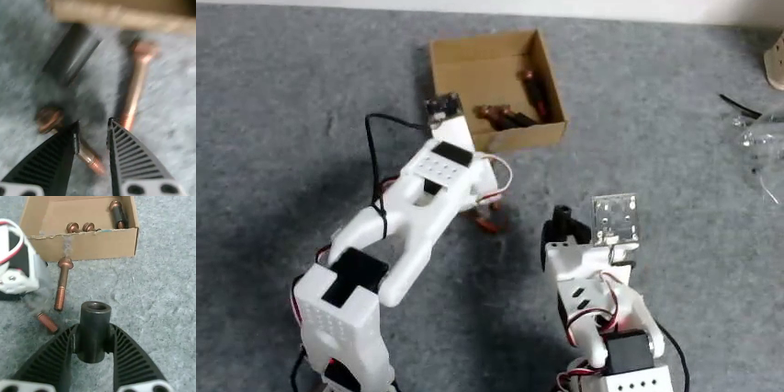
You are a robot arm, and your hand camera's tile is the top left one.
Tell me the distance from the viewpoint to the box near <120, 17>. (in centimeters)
7.8 centimeters

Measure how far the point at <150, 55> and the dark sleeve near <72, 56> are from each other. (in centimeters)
4.5 centimeters

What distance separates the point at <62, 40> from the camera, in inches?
4.3 inches

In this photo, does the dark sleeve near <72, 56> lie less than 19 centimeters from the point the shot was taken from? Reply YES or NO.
YES

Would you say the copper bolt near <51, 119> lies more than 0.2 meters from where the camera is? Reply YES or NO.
NO

